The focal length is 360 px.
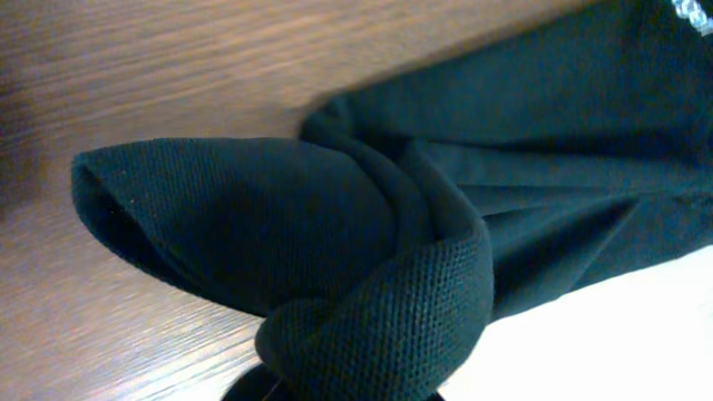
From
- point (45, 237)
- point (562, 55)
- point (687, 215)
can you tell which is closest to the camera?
point (45, 237)

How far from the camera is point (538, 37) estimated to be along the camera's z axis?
0.231 meters

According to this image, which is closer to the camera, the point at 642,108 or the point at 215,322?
the point at 215,322

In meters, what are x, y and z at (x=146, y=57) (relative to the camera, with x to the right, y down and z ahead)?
(-0.116, -0.079, 0.197)

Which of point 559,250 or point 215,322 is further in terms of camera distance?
point 559,250

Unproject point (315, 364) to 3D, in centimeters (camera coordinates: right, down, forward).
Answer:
(-0.8, 3.0, 6.6)

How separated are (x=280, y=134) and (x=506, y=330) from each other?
0.657 ft

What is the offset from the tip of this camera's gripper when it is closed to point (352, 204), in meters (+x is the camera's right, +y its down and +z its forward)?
(-0.001, -0.032, 0.066)

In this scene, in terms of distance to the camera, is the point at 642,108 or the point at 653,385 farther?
the point at 653,385

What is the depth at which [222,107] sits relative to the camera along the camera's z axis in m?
0.206

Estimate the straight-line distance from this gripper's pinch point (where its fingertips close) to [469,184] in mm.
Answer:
153

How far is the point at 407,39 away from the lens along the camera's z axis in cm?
21.9

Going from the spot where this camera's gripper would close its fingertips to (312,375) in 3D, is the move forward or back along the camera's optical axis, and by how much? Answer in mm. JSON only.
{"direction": "back", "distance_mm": 33}

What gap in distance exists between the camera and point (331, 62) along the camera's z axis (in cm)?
21.3

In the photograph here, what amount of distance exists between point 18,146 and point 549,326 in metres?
0.345

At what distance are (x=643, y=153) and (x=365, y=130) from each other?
0.638 ft

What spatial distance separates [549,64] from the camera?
0.234 meters

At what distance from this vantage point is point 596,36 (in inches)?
9.36

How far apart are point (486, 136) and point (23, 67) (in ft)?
0.861

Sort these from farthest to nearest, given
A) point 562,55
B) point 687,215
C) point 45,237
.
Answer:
1. point 687,215
2. point 562,55
3. point 45,237

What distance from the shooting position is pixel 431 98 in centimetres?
22.3

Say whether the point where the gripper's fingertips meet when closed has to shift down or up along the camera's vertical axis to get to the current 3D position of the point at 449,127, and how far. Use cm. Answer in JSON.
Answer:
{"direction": "up", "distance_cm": 8.0}

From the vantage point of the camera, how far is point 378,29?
0.707ft

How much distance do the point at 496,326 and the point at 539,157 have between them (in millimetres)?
118

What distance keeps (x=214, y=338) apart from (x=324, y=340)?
17.3 centimetres

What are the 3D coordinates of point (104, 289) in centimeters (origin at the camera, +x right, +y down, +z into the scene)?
(-14.5, 5.0, 20.5)

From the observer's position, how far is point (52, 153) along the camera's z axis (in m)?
0.194
